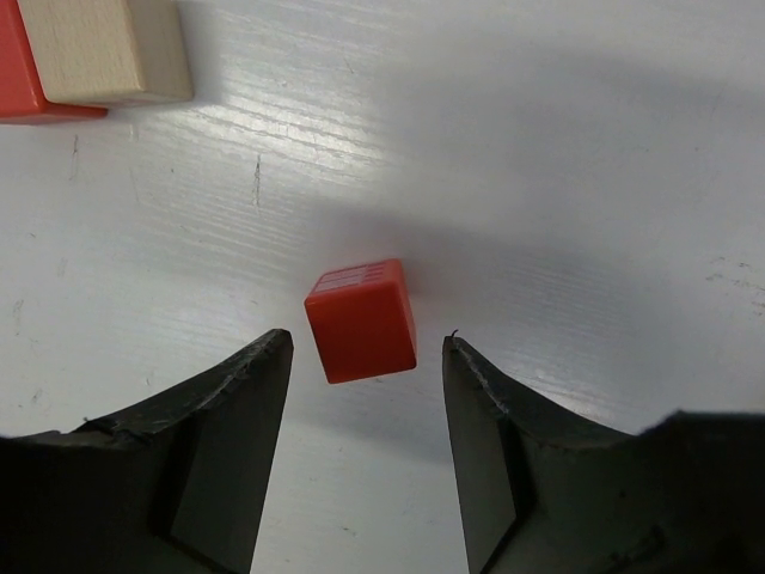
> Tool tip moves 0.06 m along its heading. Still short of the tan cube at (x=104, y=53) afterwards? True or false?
False
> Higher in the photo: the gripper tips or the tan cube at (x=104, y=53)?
The tan cube at (x=104, y=53)
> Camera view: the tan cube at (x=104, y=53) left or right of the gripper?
Left
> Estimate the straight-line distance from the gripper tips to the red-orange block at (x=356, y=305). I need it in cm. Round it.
2 cm
